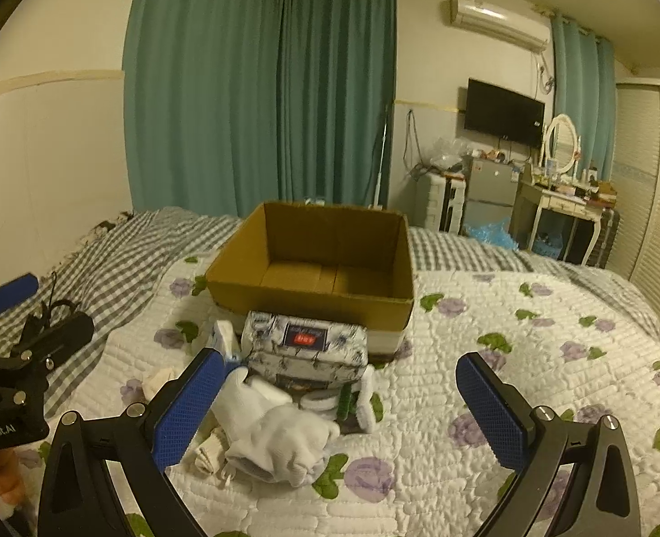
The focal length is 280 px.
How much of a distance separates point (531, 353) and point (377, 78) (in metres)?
2.226

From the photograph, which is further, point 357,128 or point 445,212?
point 357,128

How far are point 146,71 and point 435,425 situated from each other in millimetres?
1226

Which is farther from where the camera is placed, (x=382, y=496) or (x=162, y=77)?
(x=162, y=77)

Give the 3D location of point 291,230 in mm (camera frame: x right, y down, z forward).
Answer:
(-60, -60, 431)

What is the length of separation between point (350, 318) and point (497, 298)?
0.266 m

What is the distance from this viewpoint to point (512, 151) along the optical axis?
5.767ft

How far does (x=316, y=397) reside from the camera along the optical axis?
25.4 centimetres

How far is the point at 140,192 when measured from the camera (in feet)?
2.532

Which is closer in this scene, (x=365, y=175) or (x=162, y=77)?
(x=162, y=77)

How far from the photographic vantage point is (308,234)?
43.1 centimetres

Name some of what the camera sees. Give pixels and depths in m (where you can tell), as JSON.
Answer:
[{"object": "quilt", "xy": [503, 372]}, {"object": "cardboard box", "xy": [315, 302], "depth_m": 0.265}]

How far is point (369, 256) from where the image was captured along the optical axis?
1.445ft

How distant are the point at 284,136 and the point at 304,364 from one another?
2.133 m

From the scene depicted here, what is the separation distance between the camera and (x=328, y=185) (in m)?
2.228

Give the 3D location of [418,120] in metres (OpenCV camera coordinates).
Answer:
(0.671, -1.143, 1.851)

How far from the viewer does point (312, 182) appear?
87.97 inches

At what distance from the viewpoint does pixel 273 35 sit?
60.17 inches
